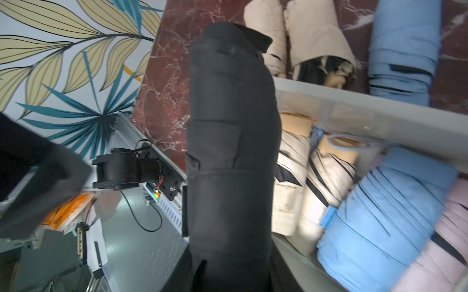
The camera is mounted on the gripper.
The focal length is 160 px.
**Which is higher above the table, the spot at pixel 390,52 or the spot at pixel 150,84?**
The spot at pixel 390,52.

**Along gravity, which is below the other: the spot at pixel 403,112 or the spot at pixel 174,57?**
The spot at pixel 174,57.

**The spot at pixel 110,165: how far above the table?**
142 mm.

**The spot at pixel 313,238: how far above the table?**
43 mm.

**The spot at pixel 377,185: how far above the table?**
69 mm.

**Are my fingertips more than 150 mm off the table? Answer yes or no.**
Yes.

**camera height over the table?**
317 mm.

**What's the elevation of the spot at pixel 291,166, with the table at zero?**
79 mm.

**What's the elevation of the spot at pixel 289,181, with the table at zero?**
78 mm.

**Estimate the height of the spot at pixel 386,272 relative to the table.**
82 mm.

